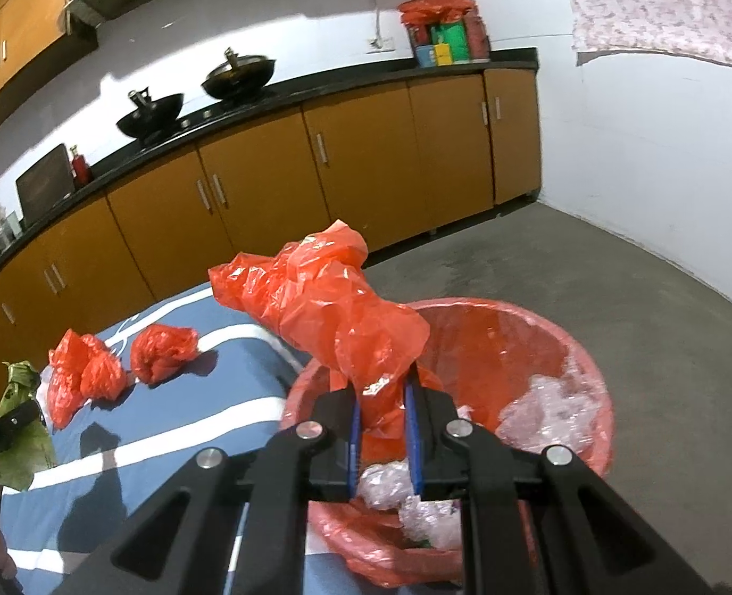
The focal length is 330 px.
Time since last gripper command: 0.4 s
**Question:** Checking: how far is the surface at 297,141 from my camera right now? In centimeters, please.
**Answer:** approximately 100.3 centimeters

**Question:** How far away does the surface at 249,377 sit from the point where this was shot? In centimeters, please.
**Answer:** approximately 31.4 centimeters

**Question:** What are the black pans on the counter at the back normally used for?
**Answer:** Cooking food

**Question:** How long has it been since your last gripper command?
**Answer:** 0.4 s

**Question:** How far does the camera sit from the crumpled red bag at 343,313? In centimeters, please.
**Answer:** approximately 11.0 centimeters

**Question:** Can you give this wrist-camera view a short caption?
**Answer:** Gripper holding a red plastic bag over a bin

**Question:** Depth estimate for the red bin at 593,366, please. In centimeters, please.
**Answer:** approximately 22.9 centimeters

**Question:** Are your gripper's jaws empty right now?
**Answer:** No

